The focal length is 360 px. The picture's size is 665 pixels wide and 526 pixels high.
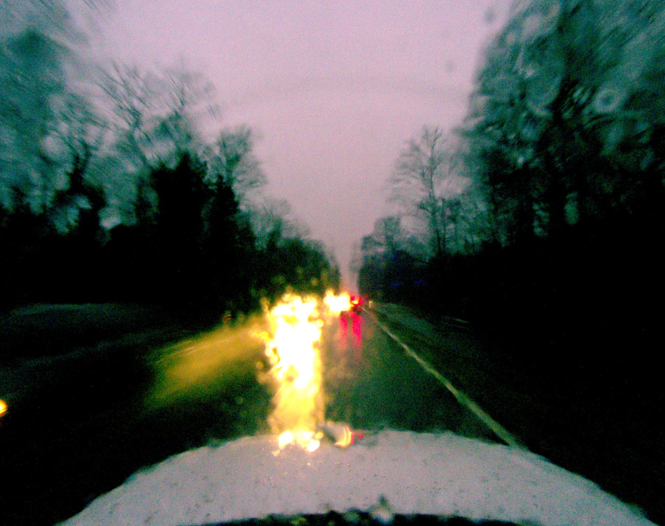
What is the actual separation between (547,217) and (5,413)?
19573 millimetres

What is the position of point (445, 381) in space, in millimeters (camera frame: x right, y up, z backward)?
(1991, -2073, -6094)

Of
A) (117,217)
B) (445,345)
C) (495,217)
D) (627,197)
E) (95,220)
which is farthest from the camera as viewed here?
(95,220)

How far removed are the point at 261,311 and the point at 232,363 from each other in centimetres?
3358

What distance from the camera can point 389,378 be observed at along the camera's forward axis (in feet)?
20.7

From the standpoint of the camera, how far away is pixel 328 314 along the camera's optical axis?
28.6 metres

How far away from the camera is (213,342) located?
13211mm

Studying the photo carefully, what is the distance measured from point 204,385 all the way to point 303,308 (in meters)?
18.8

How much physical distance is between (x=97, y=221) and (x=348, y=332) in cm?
2477

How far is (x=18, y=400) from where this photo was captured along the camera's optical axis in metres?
3.49

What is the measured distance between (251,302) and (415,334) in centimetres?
2630

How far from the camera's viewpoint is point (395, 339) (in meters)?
12.8

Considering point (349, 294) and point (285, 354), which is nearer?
point (285, 354)

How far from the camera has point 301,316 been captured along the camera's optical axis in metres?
24.8

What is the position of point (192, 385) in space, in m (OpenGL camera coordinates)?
(-2.51, -2.20, -6.41)

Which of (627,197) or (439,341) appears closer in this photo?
(439,341)

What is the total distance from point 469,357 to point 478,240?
16.9 meters

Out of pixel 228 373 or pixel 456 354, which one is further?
pixel 456 354

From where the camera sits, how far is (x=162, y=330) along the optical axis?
228 inches

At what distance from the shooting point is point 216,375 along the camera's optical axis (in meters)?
7.25

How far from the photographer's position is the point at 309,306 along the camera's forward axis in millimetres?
24963

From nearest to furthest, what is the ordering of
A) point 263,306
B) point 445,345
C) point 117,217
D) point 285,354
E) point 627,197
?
point 285,354, point 445,345, point 627,197, point 117,217, point 263,306

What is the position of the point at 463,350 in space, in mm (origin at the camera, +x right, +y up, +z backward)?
(3694, -2434, -9803)
